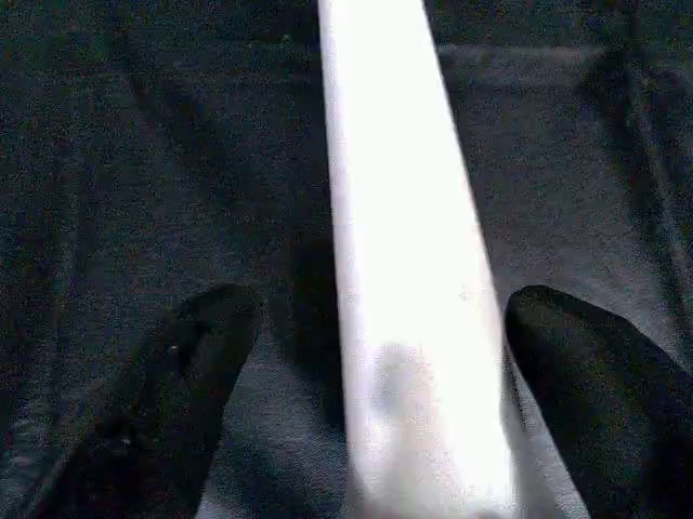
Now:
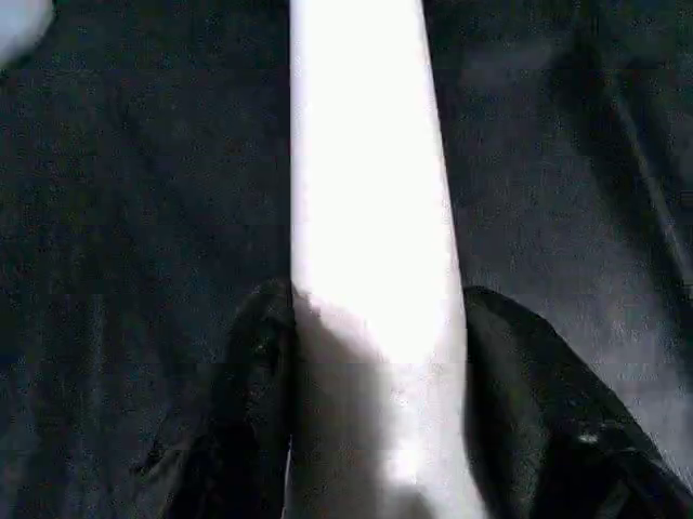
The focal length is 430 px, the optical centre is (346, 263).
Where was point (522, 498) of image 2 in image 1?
on the gripper
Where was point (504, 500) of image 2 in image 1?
on the gripper
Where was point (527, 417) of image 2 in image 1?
on the gripper
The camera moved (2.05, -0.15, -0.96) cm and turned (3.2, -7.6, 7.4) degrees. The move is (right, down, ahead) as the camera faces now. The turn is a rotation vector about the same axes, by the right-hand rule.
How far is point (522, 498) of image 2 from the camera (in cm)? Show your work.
Same point in image 1: it moves with the camera, so can't triangulate
Depth ≈ 7.2 cm
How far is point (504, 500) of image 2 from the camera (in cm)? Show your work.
Same point in image 1: it moves with the camera, so can't triangulate
Depth ≈ 7.8 cm
